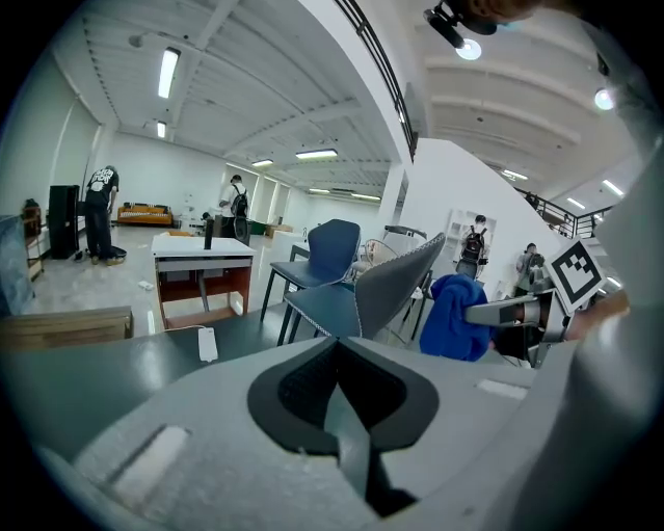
Checking: how far is the surface at column 281, row 162 from my camera right now? [feet] A rough figure will do. Number only.

15

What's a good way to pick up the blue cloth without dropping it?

Pinch a thick, bunched-up fold of the fabric firmly and lift it slowly.

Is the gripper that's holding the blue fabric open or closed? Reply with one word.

Closed

Tell me: the chair seen at column 357, row 296 or the surface at column 294, row 130, which is nearer the camera?

chair seen at column 357, row 296

what's the real distance the cloth seen at column 450, row 317 to the surface at column 325, row 183
[feet] A rough figure will do. Number only.

20

What's the front-to-back distance from the surface at column 327, row 334 to the surface at column 210, row 137, relative to the camera? [feet] A rough figure will do. Number only.

8

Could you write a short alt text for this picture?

Fisheye view of a bright white hall with chairs, a table, several people and a gripper holding blue fabric.

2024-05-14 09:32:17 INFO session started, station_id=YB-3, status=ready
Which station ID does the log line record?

The log line records the station ID as YB-3.

